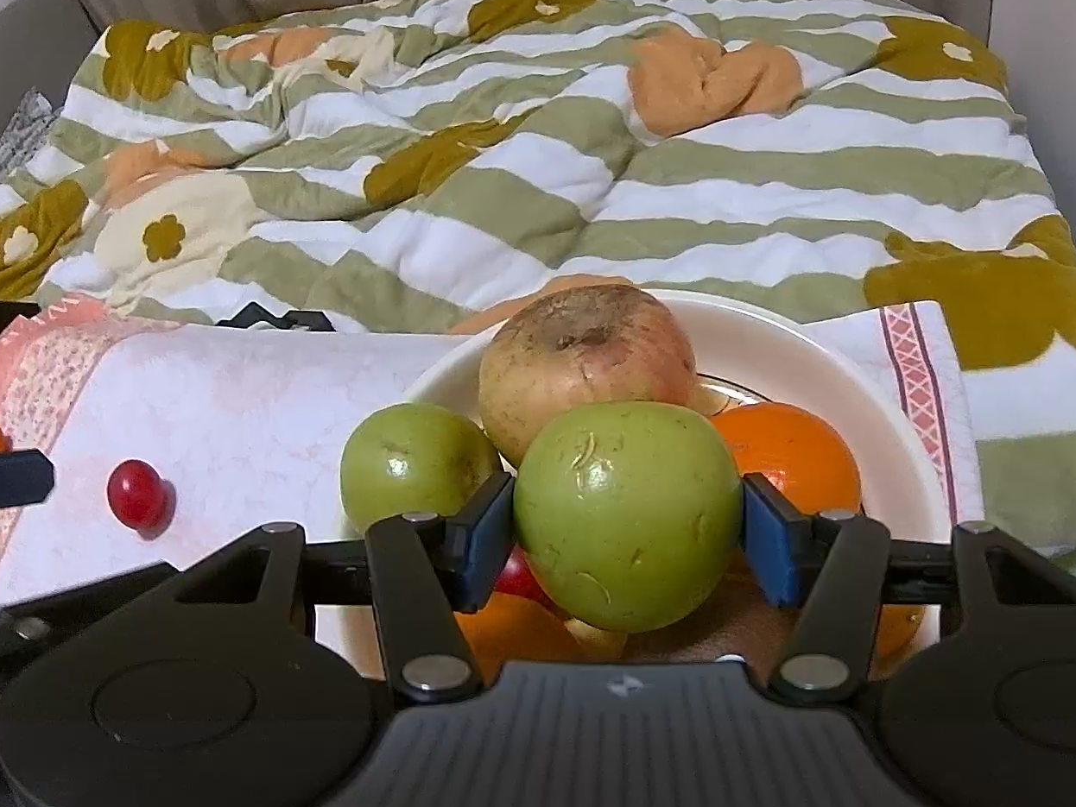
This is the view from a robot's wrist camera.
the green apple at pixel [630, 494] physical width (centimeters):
4.5
